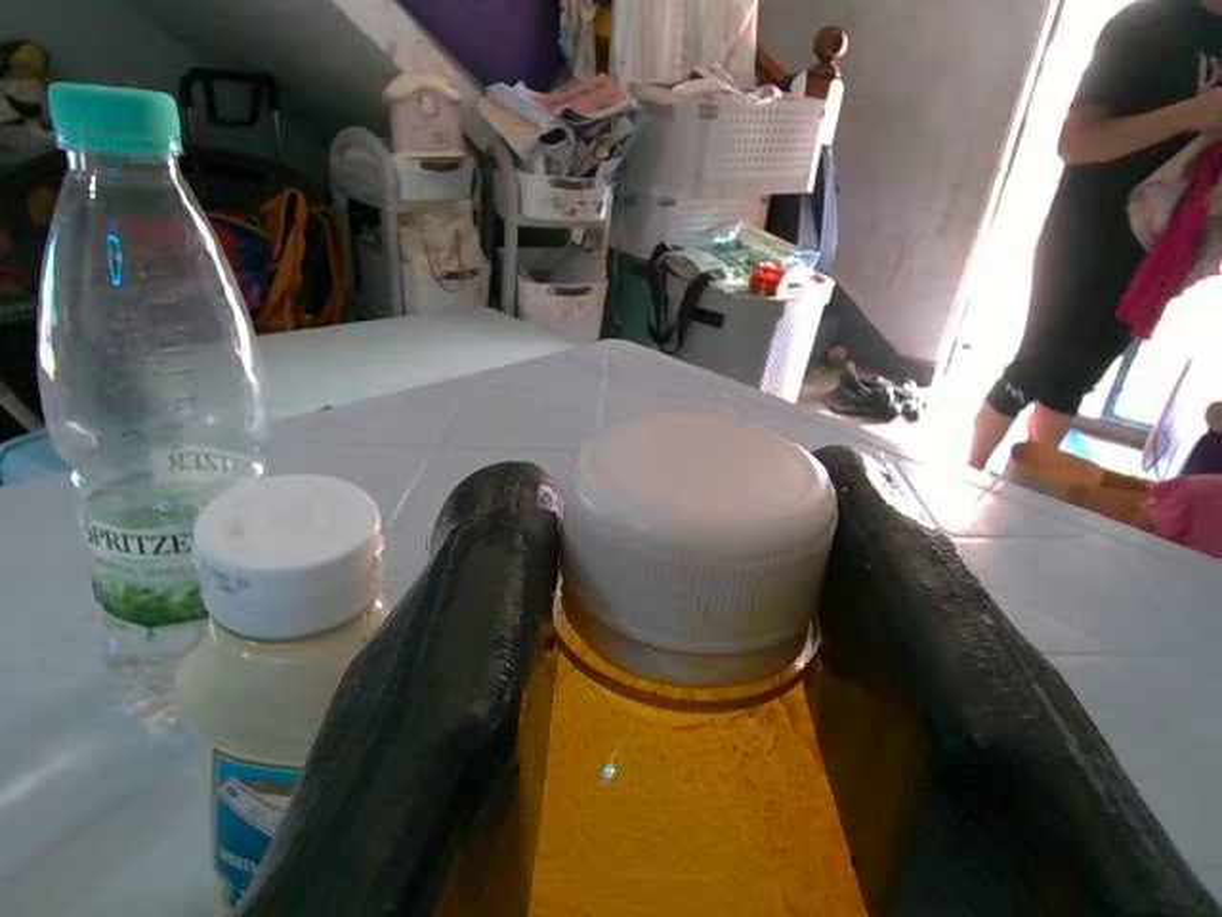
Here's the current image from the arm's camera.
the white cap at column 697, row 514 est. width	2.6 centimetres
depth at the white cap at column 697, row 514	7.2 centimetres
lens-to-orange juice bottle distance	8.1 centimetres
